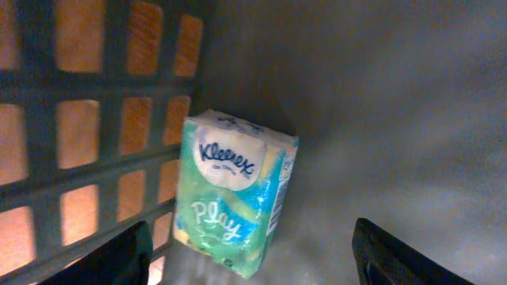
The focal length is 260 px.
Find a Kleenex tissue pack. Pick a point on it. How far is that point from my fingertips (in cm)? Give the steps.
Where the fingertips would meet: pixel (252, 234), depth: about 9.5 cm
Kleenex tissue pack: pixel (238, 155), depth: about 11.6 cm
Ahead = object depth - fingertip depth = 11.6 - 9.5 = 2.1 cm
Right of the fingertips: about -0.6 cm
Down from the fingertips: about -2.8 cm
Straight-line distance = sqrt(ahead^2 + right^2 + down^2) = sqrt(2.1^2 + (-0.6)^2 + (-2.8)^2) = 3.6 cm
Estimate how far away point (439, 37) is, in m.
0.10
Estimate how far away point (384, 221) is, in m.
0.12
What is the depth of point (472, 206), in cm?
10.2
